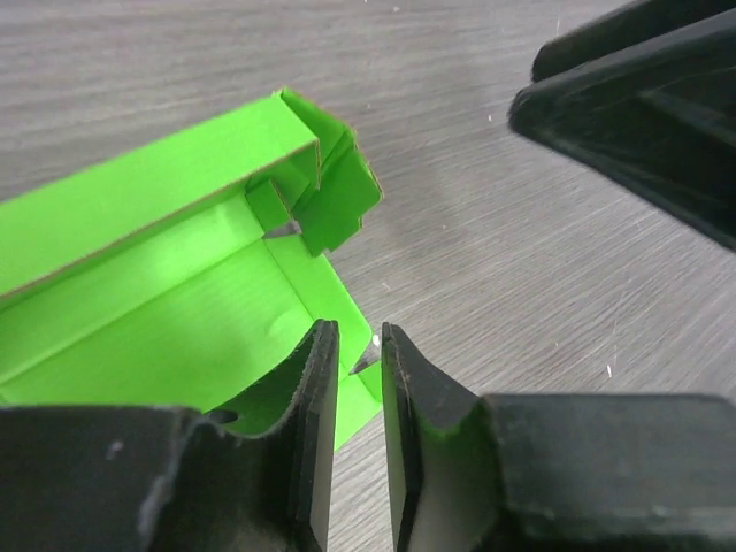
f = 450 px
The distance from the camera to the point at column 215, row 178 is 4.8 in.
Of the point at column 304, row 389 and the point at column 538, row 191, the more remote from the camera is the point at column 538, row 191.
The difference in camera distance, the point at column 690, row 322 minus the point at column 20, row 168, is 7.7 in.
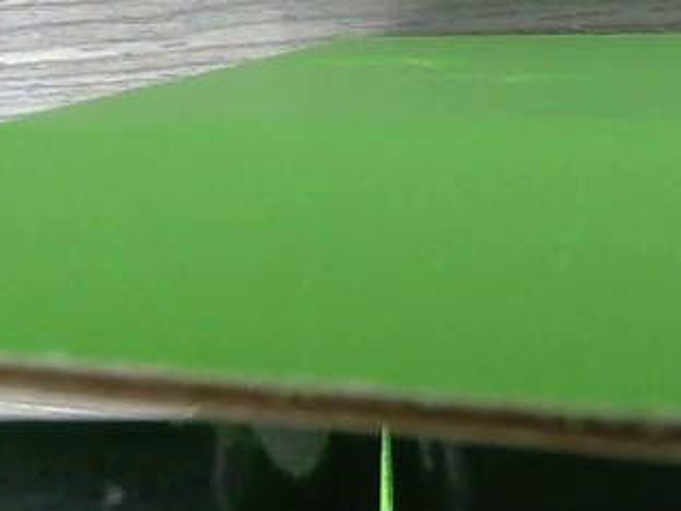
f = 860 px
The distance from the camera to the point at column 129, row 396 is 1.9 in.
Of the point at column 147, row 507 and the point at column 195, row 64, the more remote from the camera is the point at column 195, row 64.
